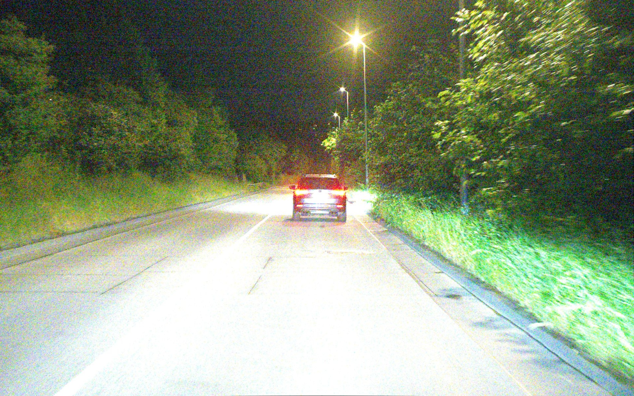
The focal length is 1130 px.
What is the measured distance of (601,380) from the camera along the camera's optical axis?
8.39m

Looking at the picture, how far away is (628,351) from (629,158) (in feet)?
5.42

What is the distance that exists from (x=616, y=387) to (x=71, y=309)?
7054 millimetres

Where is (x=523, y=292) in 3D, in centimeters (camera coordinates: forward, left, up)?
(1236, -228, -107)

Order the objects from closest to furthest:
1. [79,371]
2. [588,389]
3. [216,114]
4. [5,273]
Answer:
1. [588,389]
2. [79,371]
3. [5,273]
4. [216,114]

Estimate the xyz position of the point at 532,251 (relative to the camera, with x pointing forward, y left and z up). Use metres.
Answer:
(11.98, -2.30, -0.61)

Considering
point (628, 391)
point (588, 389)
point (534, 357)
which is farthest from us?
point (534, 357)

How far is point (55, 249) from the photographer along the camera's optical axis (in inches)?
890

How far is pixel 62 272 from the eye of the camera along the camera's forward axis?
58.0 ft

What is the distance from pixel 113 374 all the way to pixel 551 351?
387 centimetres

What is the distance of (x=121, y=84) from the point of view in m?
41.2

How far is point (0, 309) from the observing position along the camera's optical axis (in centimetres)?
1285

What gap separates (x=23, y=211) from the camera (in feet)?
72.1

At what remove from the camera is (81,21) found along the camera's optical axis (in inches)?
1767

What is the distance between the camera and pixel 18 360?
9.43 metres

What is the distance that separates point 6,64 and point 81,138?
502 inches

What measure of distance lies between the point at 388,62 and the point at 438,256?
5594 cm

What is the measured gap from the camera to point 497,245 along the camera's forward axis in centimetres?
1538

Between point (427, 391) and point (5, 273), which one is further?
point (5, 273)

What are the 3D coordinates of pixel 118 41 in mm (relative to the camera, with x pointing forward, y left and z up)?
(44863, 7774, 6030)

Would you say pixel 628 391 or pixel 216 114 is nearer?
pixel 628 391

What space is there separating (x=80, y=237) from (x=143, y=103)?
15810mm

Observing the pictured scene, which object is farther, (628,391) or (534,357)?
(534,357)
